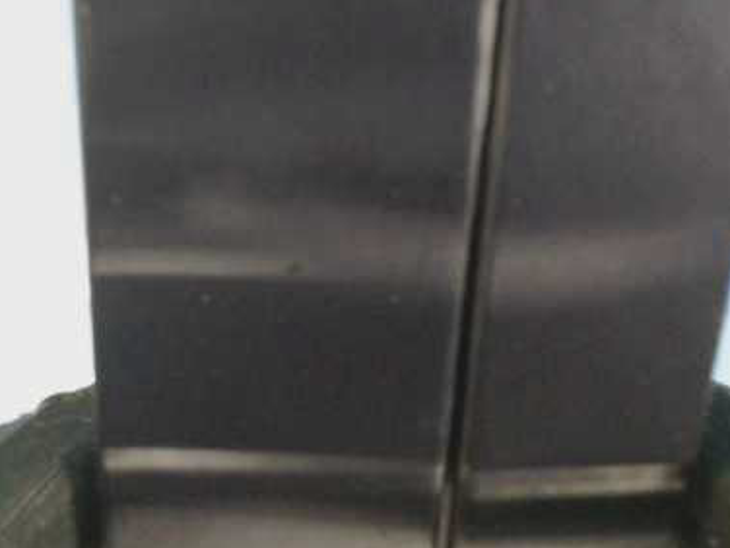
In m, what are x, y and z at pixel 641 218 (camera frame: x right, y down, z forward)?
(0.021, -0.004, 0.096)

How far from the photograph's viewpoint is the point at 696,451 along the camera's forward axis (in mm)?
108

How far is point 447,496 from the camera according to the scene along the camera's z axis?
108 mm

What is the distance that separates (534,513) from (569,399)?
1.2 cm

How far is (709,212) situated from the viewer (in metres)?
0.096

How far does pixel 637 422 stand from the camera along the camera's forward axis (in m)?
0.104

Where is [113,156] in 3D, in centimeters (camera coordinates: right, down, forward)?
(-1.8, -0.9, 9.4)

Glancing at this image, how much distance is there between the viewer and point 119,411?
105 mm

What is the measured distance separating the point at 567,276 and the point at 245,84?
1.13 inches

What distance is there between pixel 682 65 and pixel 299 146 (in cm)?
2.8

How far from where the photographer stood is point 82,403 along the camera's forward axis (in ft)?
0.420

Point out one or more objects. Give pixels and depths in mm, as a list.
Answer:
- box (383, 228): 97 mm

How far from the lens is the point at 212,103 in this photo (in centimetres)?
9.2

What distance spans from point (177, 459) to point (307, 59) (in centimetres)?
3.7

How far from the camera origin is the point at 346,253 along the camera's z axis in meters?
0.098
